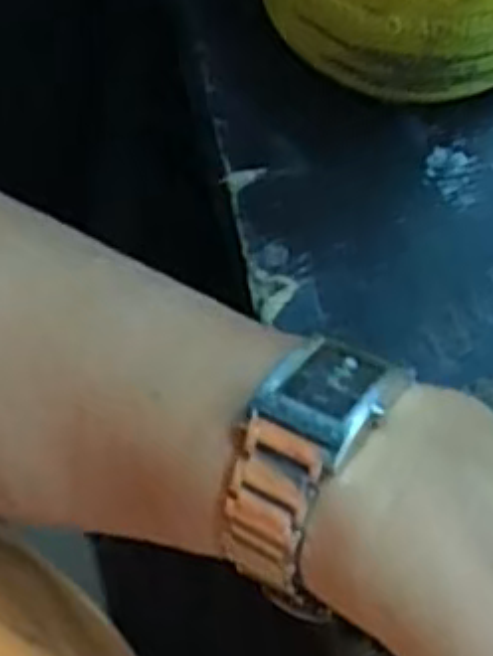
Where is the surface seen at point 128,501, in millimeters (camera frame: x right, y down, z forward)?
(-25, 36, 239)

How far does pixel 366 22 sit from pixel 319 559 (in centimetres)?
14.3

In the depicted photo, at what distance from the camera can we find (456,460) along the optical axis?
0.667 feet

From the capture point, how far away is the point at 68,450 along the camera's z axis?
239 millimetres

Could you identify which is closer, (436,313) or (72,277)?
(72,277)

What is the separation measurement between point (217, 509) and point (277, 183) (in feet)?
0.42

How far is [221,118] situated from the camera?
0.32 m

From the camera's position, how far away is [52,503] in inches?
10.11

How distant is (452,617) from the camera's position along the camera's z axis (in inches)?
7.55

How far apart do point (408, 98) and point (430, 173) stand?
0.02 m

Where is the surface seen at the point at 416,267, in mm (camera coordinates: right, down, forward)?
(47, -17, 305)

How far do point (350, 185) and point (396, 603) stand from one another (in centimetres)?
15.0

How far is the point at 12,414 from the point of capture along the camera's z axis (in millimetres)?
238

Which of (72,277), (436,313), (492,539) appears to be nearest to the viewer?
(492,539)

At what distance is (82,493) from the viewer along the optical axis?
0.817 ft

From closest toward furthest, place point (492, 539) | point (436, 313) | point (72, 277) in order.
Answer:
1. point (492, 539)
2. point (72, 277)
3. point (436, 313)

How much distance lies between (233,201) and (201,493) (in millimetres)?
115

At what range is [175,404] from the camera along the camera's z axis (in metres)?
0.22

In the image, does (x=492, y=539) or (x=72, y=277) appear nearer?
(x=492, y=539)

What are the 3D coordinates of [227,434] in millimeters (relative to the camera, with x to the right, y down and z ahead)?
(-3, 20, 215)

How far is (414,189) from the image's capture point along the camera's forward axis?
1.025 feet

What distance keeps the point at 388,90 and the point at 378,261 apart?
1.92 inches

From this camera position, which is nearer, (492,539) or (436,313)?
(492,539)
